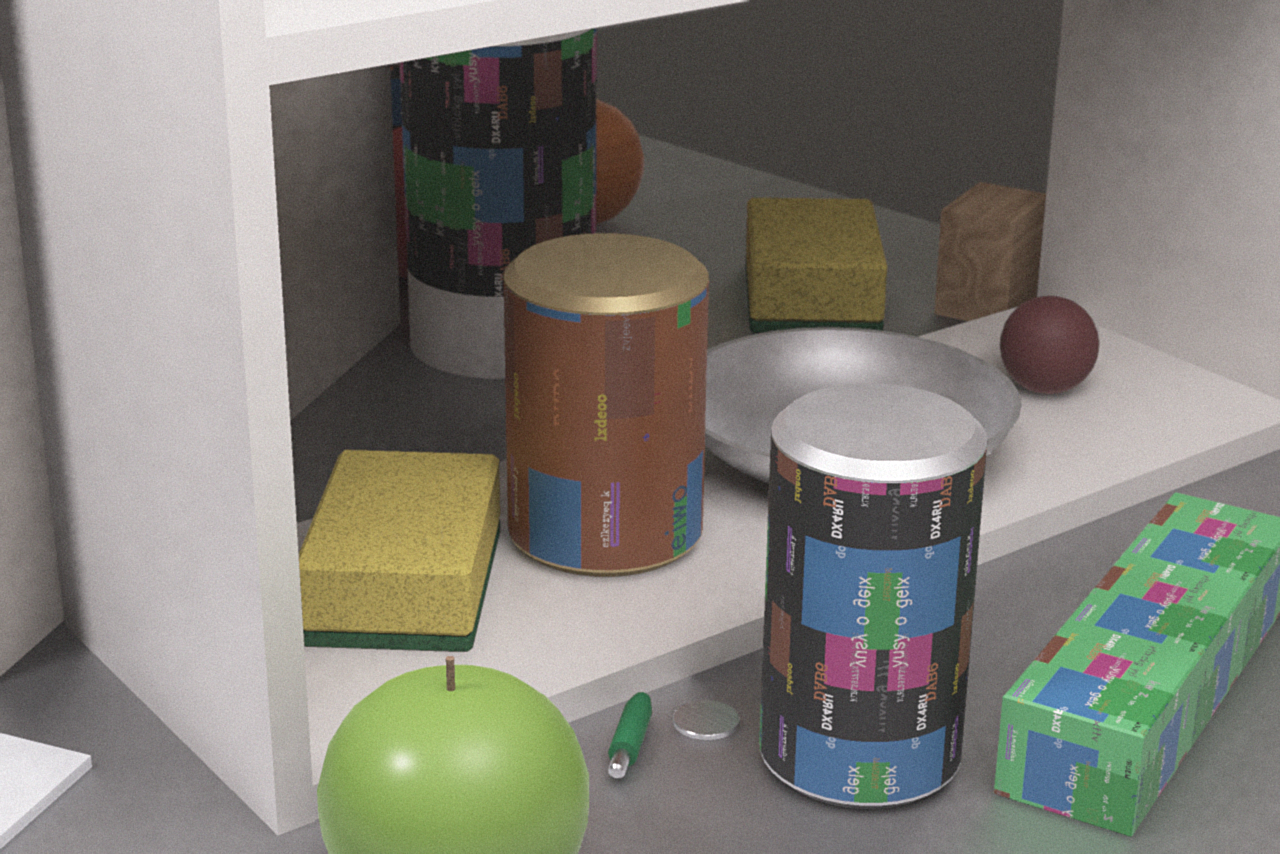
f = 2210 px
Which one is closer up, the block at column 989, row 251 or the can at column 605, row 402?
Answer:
the can
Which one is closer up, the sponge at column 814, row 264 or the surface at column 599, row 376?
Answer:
the surface at column 599, row 376
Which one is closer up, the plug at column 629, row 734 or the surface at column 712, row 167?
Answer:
the plug at column 629, row 734
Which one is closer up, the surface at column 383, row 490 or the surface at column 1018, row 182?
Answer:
the surface at column 383, row 490
